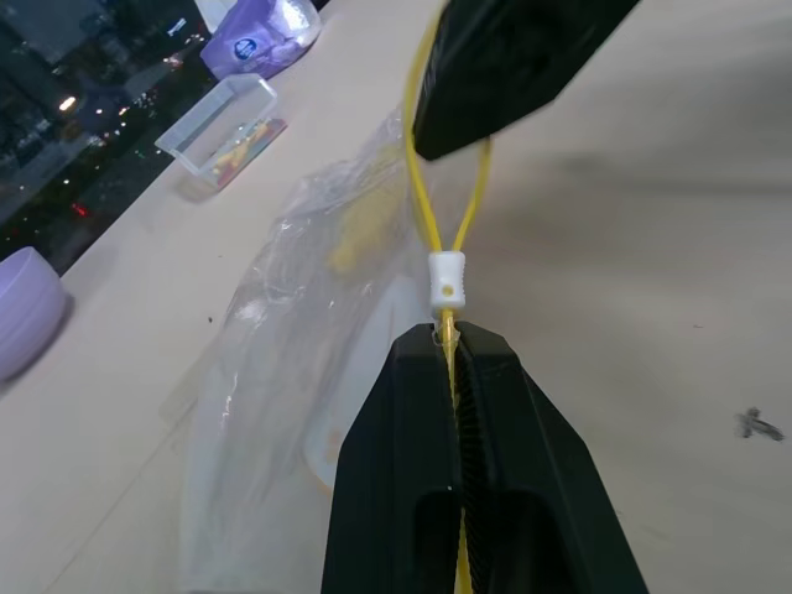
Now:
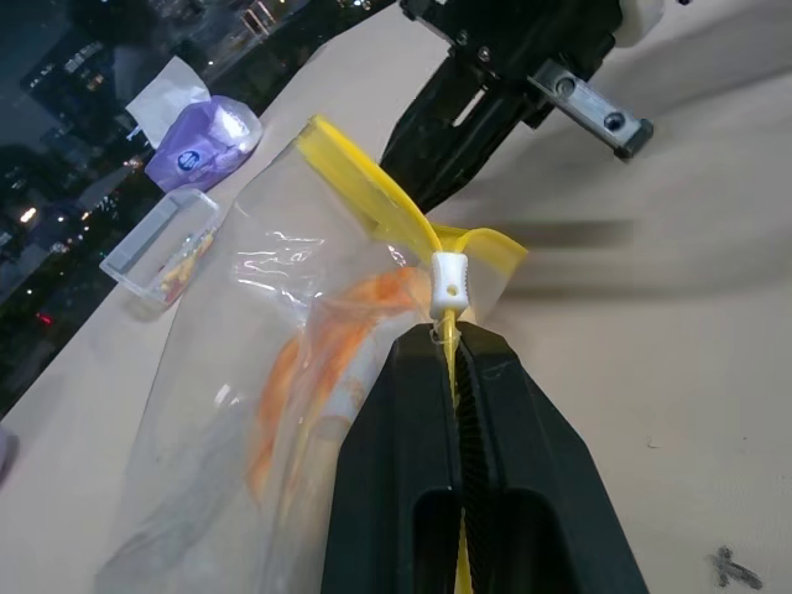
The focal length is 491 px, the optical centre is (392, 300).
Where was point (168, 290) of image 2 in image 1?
[220, 174]
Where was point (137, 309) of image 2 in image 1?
[188, 192]
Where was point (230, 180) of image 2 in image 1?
[286, 73]
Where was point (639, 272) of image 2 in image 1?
[719, 165]
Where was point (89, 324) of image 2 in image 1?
[138, 204]
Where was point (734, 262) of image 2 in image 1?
out of view
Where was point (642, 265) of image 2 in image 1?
[724, 158]
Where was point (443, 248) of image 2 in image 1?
moved
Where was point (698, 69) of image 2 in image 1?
out of view
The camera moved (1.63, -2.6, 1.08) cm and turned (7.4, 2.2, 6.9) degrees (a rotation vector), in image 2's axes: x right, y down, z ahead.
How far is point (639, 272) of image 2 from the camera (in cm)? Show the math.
Same point in image 1: (719, 165)
Lens distortion: small
Without the rotation = (719, 165) rotated by (-7.4, -2.2, -6.9) degrees = (669, 199)
Disparity in y = 199 - 272 = -73 px
Pixels from centre = 199 - 300 = -101 px
Depth = (focal length * move down - pixels from centre * move ahead) / disparity = (491 * (-2.6) - (-101) * 1.08) / (-73) = (-1276.6 - (-109.08)) / (-73) = -1167.52 / (-73) = 16.0 cm
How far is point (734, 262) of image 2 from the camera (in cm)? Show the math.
Same point in image 1: out of view, so can't triangulate
Depth by eye ~ 13.6 cm
